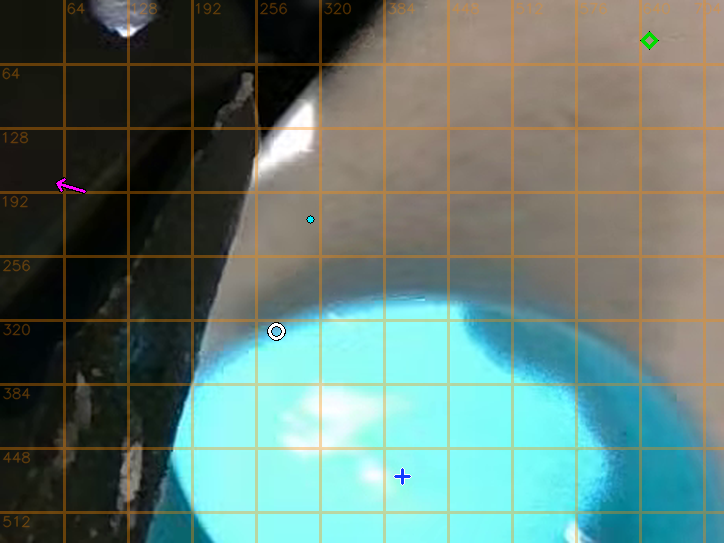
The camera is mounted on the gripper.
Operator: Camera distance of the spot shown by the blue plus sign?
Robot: Roughly 8.6 inches from the viewpoint.
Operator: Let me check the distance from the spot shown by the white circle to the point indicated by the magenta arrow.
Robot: The distance is about 1.9 inches.
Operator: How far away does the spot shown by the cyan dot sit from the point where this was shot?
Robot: The camera is 8.0 inches from the spot shown by the cyan dot.
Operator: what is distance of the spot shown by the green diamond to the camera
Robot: 7.7 inches from the camera.
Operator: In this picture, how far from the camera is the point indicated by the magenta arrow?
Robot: It's about 7.9 inches away.
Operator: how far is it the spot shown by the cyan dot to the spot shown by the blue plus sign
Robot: My estimate is 2.2 inches.
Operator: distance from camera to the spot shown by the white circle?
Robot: 8.2 inches, roughly.
